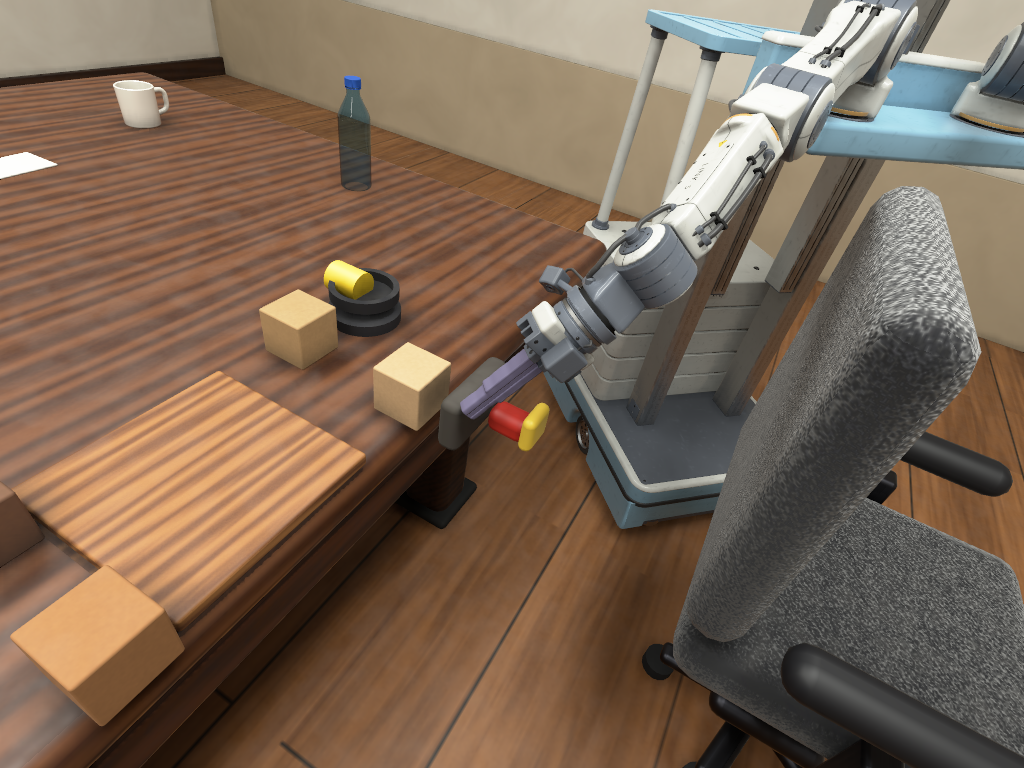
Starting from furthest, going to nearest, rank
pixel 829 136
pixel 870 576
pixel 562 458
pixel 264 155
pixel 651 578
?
1. pixel 562 458
2. pixel 651 578
3. pixel 264 155
4. pixel 870 576
5. pixel 829 136

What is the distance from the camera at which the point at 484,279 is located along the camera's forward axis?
100.7cm

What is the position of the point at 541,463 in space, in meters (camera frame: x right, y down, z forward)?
(0.091, 0.245, 1.698)

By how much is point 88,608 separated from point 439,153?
12.109 feet

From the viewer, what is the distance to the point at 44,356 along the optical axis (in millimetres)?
698

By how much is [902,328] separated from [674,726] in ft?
3.472

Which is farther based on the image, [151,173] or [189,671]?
[151,173]

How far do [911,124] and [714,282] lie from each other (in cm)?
46.3

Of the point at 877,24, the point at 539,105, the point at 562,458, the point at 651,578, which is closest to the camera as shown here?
the point at 877,24

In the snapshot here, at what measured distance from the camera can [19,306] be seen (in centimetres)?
76.3

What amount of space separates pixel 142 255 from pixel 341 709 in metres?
0.929

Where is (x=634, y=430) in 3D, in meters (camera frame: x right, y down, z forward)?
(0.343, 0.130, 1.545)

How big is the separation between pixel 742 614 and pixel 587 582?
0.745m

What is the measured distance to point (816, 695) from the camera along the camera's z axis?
62.0cm

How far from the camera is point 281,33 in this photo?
3886 millimetres

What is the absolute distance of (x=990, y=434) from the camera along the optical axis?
85.09 inches

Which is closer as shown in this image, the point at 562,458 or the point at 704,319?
the point at 704,319

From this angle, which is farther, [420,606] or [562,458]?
[562,458]

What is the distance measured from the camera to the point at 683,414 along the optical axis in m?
1.630

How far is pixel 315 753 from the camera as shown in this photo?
104.9cm

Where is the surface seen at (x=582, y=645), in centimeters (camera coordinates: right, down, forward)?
(16.4, 60.9, 128.3)

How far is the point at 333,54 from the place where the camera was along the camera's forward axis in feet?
12.364

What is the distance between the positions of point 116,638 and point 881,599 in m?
1.019
